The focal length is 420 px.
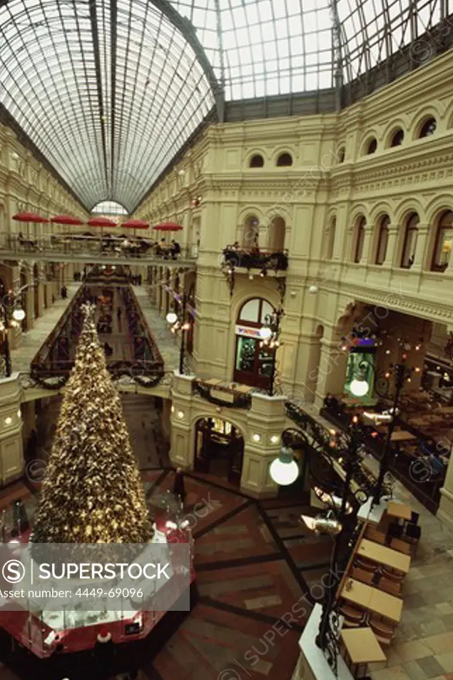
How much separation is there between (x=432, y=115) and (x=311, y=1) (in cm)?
867

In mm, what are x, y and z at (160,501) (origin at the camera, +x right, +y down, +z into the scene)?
(-2745, 6775, 17616)

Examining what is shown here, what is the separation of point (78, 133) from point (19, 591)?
48.8m

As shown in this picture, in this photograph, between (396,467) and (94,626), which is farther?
(396,467)

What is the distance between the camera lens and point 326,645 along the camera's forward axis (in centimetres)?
704

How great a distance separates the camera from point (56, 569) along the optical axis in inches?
423

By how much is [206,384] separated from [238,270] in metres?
5.29

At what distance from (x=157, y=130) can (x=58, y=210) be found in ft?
52.0

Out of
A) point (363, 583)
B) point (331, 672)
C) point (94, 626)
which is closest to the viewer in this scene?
point (331, 672)

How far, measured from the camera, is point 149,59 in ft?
94.3

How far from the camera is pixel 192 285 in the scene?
2692 cm

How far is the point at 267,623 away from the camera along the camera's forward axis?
11855 mm

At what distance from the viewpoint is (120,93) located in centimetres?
3801

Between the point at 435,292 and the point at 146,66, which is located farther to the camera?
the point at 146,66

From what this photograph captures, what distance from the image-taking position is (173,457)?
20.5 m

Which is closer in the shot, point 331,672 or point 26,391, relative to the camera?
point 331,672

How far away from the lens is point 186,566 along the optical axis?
1312 cm

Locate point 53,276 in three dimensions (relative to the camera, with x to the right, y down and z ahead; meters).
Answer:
(-14.99, -5.50, 36.90)

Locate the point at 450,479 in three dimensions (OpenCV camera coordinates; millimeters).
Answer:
(5953, 3722, 11254)

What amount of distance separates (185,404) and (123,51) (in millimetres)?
25748

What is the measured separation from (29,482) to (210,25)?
22291mm

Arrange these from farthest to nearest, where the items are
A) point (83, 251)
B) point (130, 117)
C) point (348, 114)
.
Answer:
point (130, 117) > point (83, 251) > point (348, 114)

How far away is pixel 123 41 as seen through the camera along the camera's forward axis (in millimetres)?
28074
